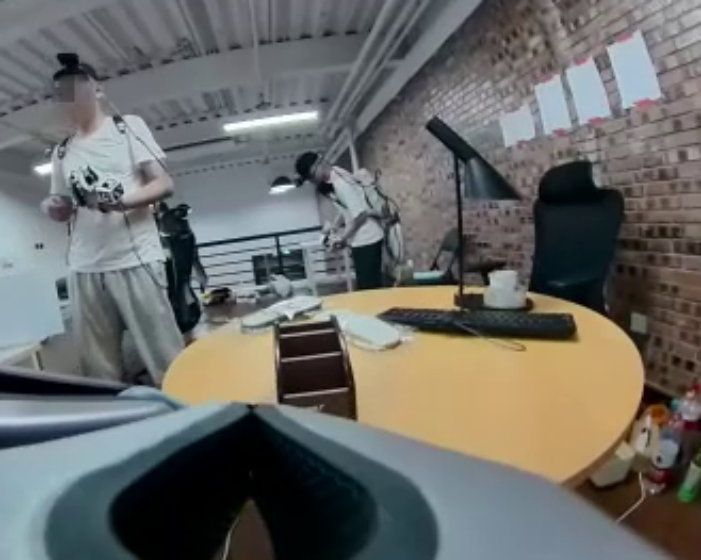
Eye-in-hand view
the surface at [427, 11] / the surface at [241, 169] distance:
3.4m
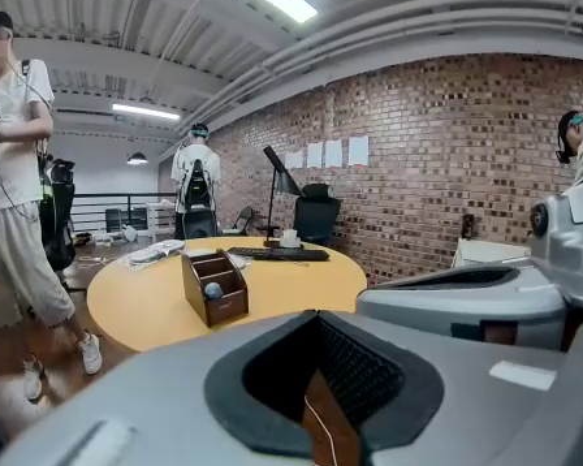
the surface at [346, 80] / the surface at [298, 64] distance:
0.6m
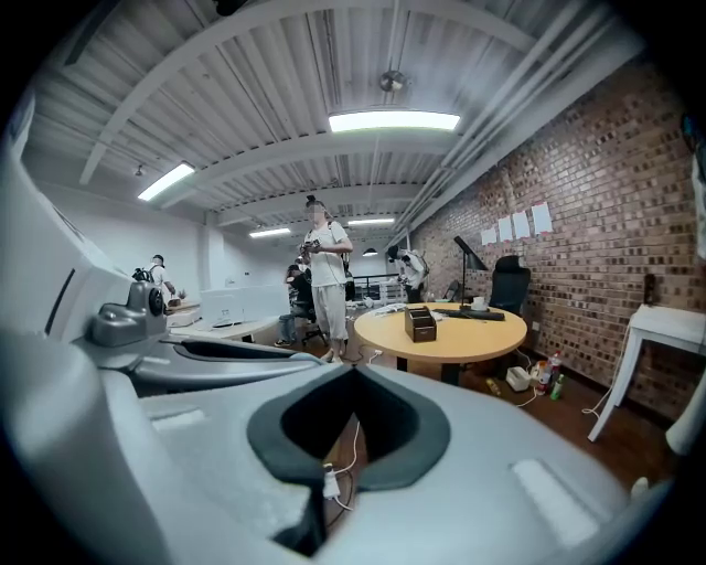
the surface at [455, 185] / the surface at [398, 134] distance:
1.6m
